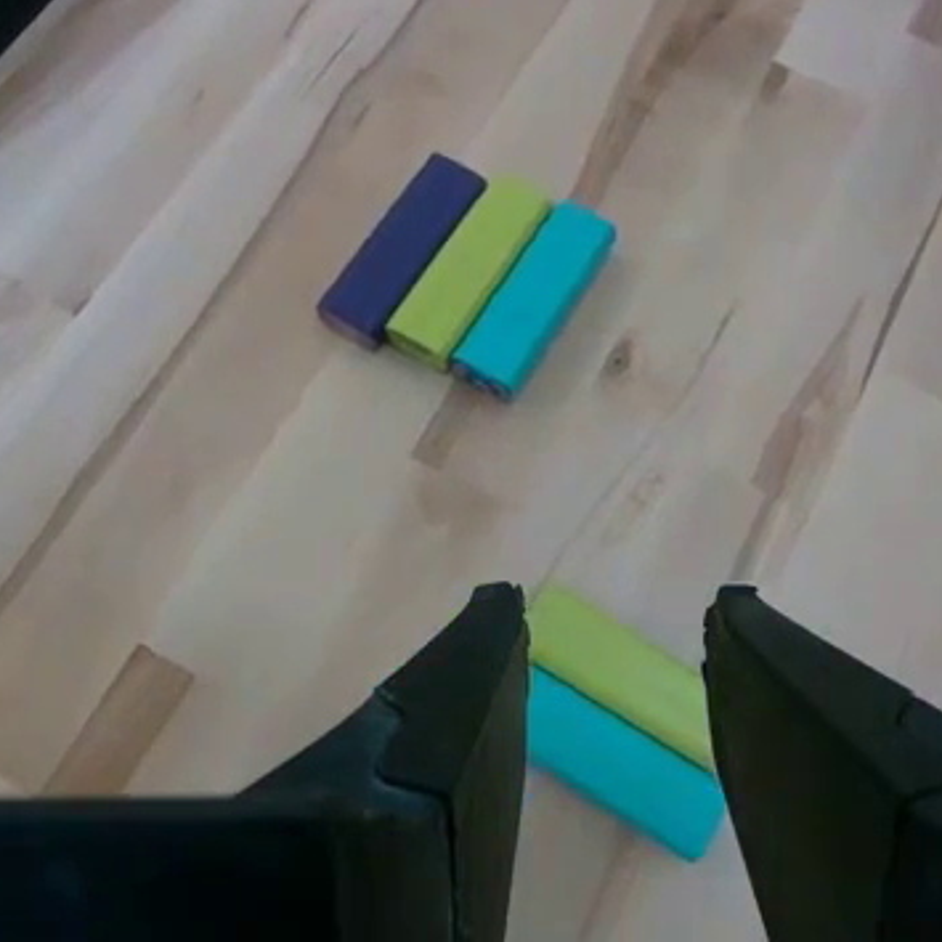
- Does the width of the yellow-green block located at (x=431, y=322) exceed 5 cm? Answer yes or no.
- no
- How wide should I open the fingers to get around the cyan block located at (x=547, y=279) in cm? Tell me briefly.
- Close to 2.5 cm.
- Find the distance between the cyan block located at (x=547, y=279) and the camera. Use cm. Tell me briefly.
- About 30.4 cm.
